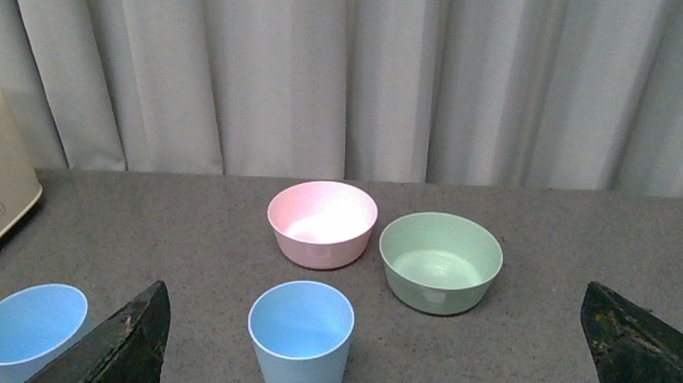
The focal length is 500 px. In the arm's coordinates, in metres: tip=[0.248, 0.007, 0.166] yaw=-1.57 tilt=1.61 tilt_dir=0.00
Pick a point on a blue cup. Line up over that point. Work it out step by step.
Blue cup: pixel (303, 320)
Spot straight below the gripper: below the image
Offset right in the image: about -0.033 m
Offset up in the image: about 0.235 m
Image right, in the arm's axes = (cos(yaw), sin(yaw)) = (cos(-1.57), sin(-1.57)) = (0.001, -1.000)
Image up, in the arm's axes = (-sin(yaw), cos(yaw)) = (1.000, 0.001)
Move = offset right * image right + offset up * image up = -0.033 * (0.001, -1.000) + 0.235 * (1.000, 0.001) = (0.235, 0.033) m
New position = tip + move = (0.248, 0.007) + (0.235, 0.033) = (0.483, 0.040) m
Distance to move = sqrt(0.235^2 + 0.033^2) = 0.237 m
Lined up to begin with (within 0.02 m)? 0.237 >= 0.02, so no
